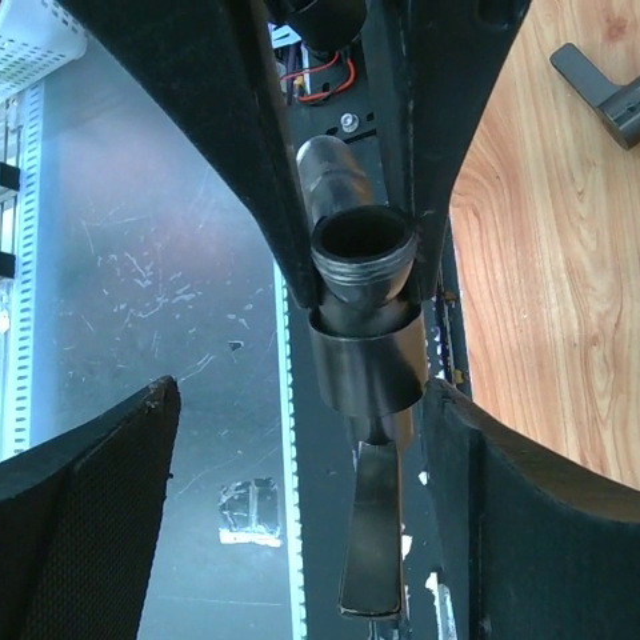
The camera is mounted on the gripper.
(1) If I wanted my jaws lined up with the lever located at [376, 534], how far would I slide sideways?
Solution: right: 0.018 m
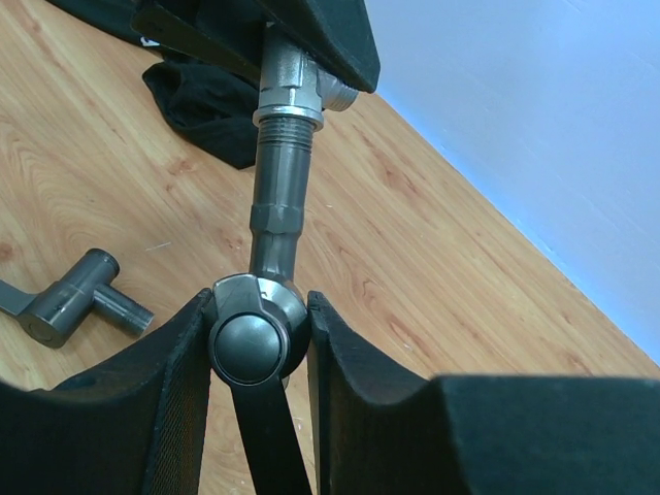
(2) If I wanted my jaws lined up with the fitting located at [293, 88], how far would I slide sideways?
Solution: right: 0.010 m
